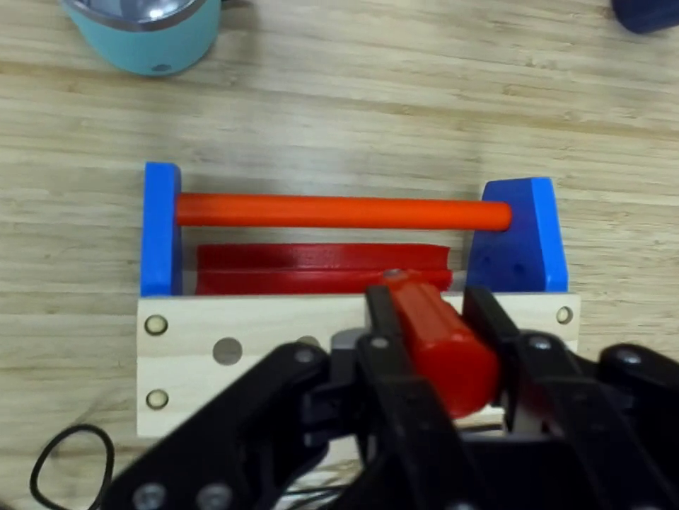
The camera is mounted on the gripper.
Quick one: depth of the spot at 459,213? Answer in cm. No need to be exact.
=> 34 cm
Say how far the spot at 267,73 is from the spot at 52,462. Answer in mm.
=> 313 mm
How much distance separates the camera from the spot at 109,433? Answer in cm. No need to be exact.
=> 37 cm
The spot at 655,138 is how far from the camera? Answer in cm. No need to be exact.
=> 45 cm
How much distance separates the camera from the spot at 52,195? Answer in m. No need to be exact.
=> 0.35 m
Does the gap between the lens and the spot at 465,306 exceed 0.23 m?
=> no
